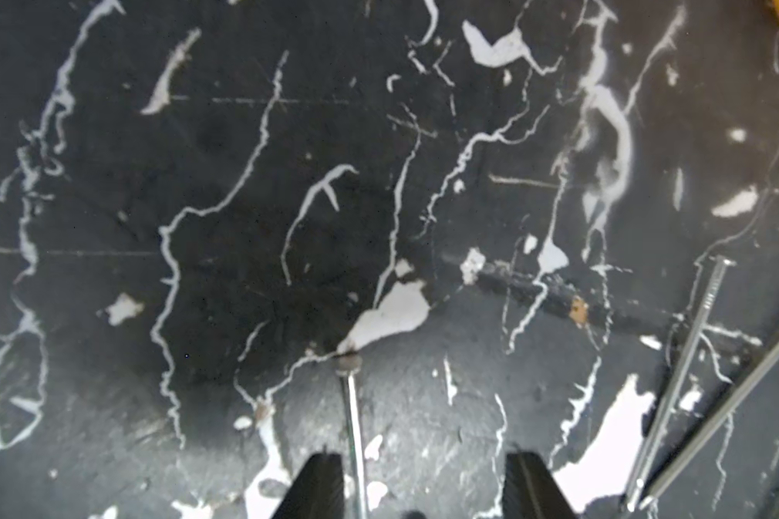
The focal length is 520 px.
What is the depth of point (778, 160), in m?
0.14
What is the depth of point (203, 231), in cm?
10.6
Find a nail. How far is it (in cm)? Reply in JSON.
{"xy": [719, 264], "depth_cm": 13.8}
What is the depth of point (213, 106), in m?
0.10
